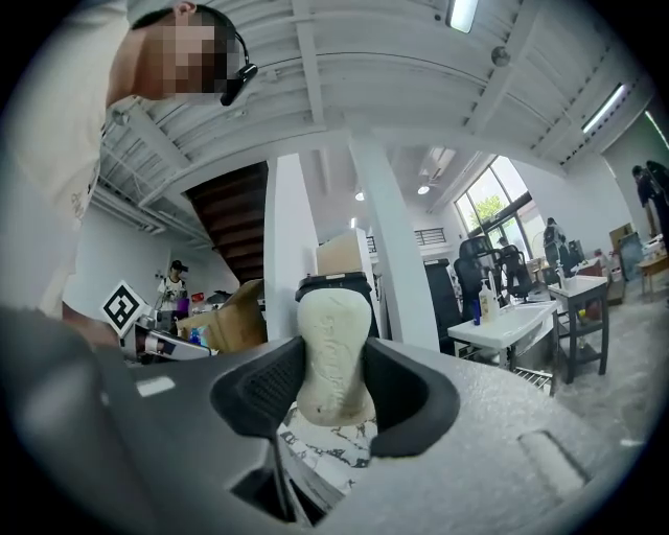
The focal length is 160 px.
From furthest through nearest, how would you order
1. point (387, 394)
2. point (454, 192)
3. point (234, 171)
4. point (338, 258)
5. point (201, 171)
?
1. point (454, 192)
2. point (338, 258)
3. point (234, 171)
4. point (201, 171)
5. point (387, 394)

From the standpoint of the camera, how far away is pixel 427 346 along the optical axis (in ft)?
2.370

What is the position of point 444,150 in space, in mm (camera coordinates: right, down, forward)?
(3331, -3446, 3656)

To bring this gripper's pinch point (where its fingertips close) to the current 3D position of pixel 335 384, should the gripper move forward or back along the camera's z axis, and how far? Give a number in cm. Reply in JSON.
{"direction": "back", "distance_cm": 1.9}

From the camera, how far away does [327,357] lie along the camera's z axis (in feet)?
0.291

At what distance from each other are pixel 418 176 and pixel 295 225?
514.3 centimetres

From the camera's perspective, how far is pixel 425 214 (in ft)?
17.879

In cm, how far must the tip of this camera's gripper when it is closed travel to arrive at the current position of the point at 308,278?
99.3

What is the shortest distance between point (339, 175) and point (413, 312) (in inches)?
200.27

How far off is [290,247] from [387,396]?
1.558m

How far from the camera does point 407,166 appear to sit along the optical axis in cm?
438.2

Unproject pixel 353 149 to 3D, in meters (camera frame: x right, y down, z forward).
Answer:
(0.152, -0.965, 1.170)

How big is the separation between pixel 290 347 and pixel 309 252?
2.606 meters

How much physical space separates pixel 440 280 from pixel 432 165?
5140 millimetres

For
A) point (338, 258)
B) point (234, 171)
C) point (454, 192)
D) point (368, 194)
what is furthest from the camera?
point (454, 192)

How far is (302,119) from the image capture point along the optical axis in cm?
118.6

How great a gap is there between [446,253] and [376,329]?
5.611 meters

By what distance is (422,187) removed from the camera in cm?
506.6

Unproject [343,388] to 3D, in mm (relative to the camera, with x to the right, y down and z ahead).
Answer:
(5, 81, 87)

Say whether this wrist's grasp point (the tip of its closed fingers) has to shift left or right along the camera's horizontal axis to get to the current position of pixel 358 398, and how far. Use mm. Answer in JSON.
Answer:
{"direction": "right", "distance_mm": 22}

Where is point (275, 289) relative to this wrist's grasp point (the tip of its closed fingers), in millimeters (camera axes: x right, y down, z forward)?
(-421, 136, 960)

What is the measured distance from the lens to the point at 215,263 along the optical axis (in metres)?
3.126

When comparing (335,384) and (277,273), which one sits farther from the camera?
(277,273)

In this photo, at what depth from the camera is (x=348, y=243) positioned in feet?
7.598

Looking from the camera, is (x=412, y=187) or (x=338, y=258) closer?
(x=338, y=258)

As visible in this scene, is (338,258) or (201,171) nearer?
(201,171)

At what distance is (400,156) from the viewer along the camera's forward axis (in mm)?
3995
